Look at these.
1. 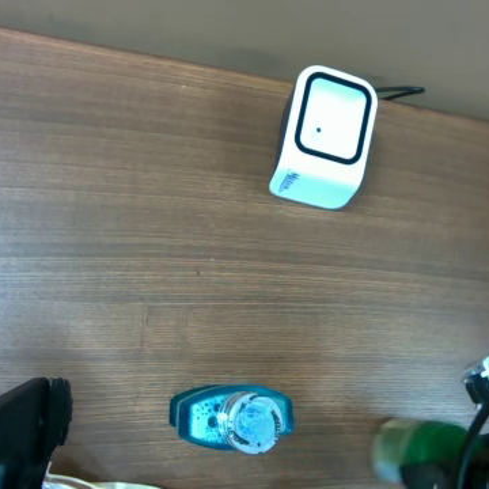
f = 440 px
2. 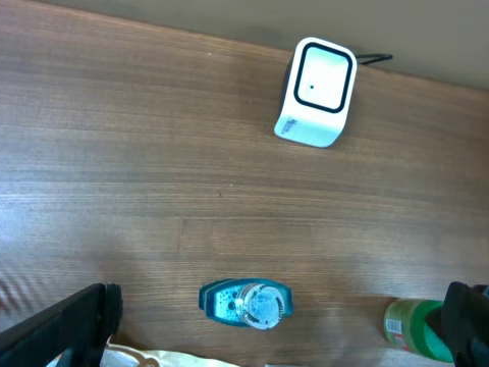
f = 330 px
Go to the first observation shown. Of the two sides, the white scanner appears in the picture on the right.
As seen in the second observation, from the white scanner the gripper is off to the left.
